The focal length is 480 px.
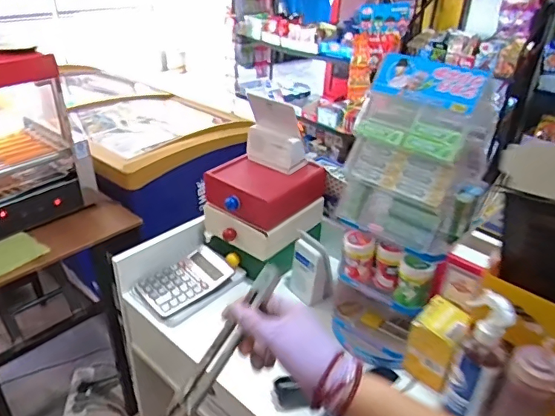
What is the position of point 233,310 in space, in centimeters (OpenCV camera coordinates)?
(-4.2, 9.9, 46.3)

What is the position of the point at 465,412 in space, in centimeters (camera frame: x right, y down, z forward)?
(25.8, 28.1, 65.7)

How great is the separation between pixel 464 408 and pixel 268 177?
56.9 centimetres

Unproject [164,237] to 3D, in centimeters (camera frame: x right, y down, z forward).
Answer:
(-25.6, 6.7, 108.5)

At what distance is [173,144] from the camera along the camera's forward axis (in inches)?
56.51

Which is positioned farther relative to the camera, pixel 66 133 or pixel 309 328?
pixel 66 133

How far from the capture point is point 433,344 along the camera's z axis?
2.270ft

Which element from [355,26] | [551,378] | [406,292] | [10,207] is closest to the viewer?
[551,378]

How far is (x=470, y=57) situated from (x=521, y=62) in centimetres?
21.3

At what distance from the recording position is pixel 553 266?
589 millimetres

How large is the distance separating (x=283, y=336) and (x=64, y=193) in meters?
1.112

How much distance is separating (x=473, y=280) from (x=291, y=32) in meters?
2.403

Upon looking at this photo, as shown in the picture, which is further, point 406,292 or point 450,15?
point 450,15

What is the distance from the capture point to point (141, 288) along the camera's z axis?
38.99 inches

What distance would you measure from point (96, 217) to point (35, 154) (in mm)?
239

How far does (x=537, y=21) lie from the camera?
7.151 feet

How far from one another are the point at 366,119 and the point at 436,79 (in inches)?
4.52

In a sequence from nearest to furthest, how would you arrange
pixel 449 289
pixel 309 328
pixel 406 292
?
1. pixel 309 328
2. pixel 449 289
3. pixel 406 292

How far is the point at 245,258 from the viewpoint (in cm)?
102.1

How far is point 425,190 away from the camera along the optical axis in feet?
2.242

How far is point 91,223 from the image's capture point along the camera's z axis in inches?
55.22

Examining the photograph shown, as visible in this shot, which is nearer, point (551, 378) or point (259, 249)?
point (551, 378)

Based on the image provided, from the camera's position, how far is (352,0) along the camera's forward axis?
2.509 m
